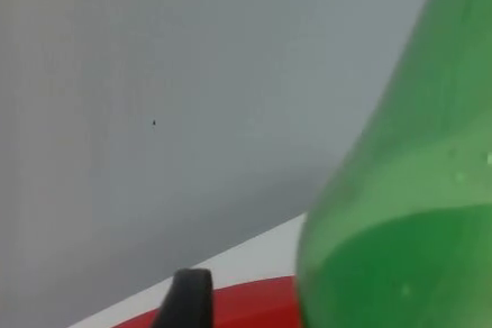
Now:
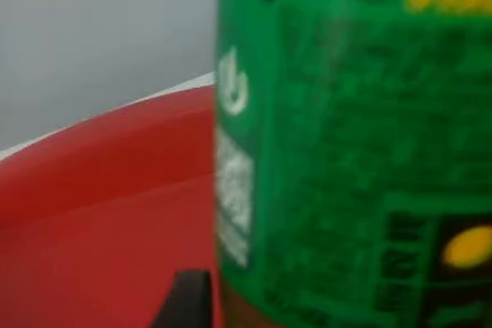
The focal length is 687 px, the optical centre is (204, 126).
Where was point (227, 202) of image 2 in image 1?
out of view
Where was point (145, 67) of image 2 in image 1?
[157, 242]
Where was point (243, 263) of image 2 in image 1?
out of view
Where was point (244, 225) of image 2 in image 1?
out of view
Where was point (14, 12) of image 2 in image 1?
[21, 201]
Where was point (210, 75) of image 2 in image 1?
[226, 251]
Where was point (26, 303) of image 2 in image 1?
out of view
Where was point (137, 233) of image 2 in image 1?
out of view
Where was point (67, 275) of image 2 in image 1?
out of view
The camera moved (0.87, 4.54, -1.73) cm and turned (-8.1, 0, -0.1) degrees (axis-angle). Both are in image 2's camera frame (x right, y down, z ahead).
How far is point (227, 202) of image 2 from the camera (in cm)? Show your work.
In image 1: out of view, so can't triangulate
Depth by eye ≈ 10.5 cm
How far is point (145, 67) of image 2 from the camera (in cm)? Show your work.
In image 1: (157, 242)
Lens distortion: small
Without the rotation = (157, 242) rotated by (8.1, 0, 0.1) degrees = (158, 144)
Shift in y = 144 - 67 = 77 px
Pixels from centre = 144 - 126 = 18 px
Depth = (focal length * move down - pixels from centre * move ahead) / shift = (687 * 4.54 - 18 * (-1.73)) / 77 = (3118.98 - (-31.14)) / 77 = 3150.12 / 77 = 40.9 cm
